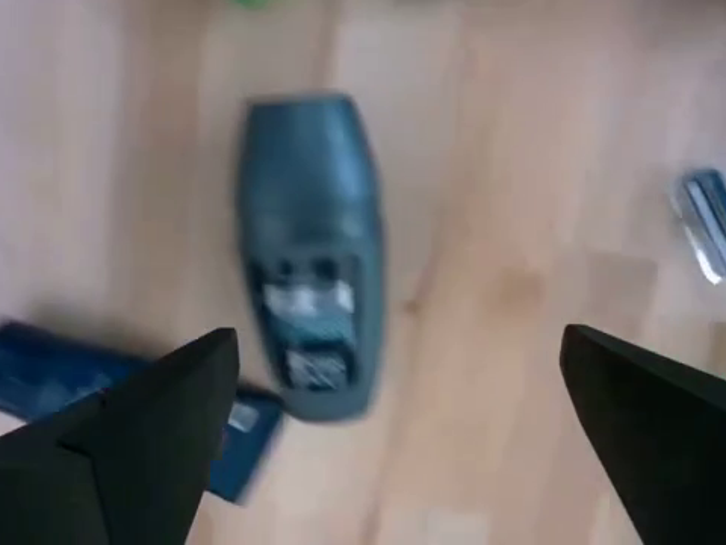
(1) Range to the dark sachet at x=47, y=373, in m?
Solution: about 0.161 metres
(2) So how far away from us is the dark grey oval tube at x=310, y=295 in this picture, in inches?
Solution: about 6.0 inches
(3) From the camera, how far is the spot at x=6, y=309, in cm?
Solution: about 17.6 centimetres
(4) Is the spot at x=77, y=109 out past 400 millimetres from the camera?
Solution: no
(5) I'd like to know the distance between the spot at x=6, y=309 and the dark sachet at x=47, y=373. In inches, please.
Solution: about 1.4 inches
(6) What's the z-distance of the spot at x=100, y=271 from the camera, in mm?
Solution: about 176 millimetres
